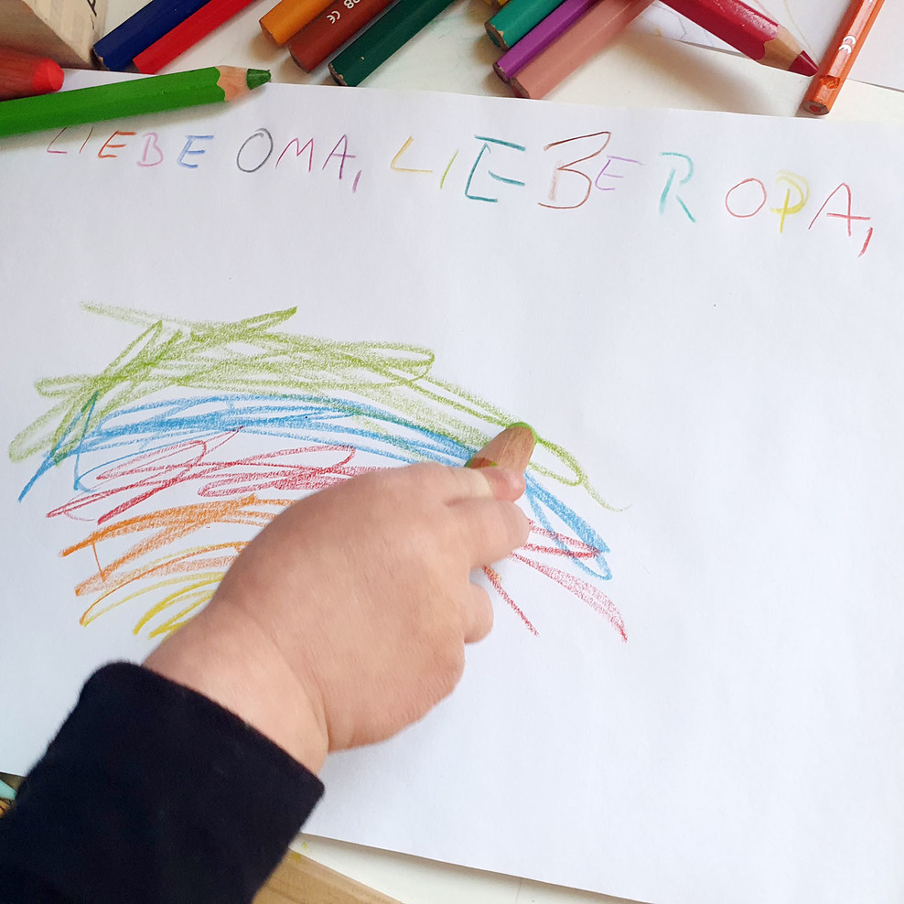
### Please report the distance between the lens and the colored pencil at pixel (507, 448).
A. 0.064 m B. 0.308 m C. 0.109 m D. 0.183 m
B

### Camera-to-surface at (560, 383) range?
A. 0.546 m B. 0.932 m C. 0.188 m D. 0.320 m
D

### Please give distance of the surface at (10, 155) from the colored pencil at pixel (507, 448).
A. 0.177 m B. 0.059 m C. 0.034 m D. 0.102 m
A

### What distance separates the surface at (101, 631) from the camera?
A. 0.557 m B. 0.319 m
B

### i need the depth for the surface at (8, 252)
A. 0.169 m B. 0.350 m C. 0.081 m D. 0.039 m
B

### How far back from the lens is the surface at (10, 155)?
A. 0.091 m B. 0.357 m C. 0.046 m D. 0.180 m
B

### What's the length of the vector from the surface at (8, 252) to the surface at (560, 383)?
A. 0.235 m B. 0.084 m C. 0.166 m D. 0.118 m
C

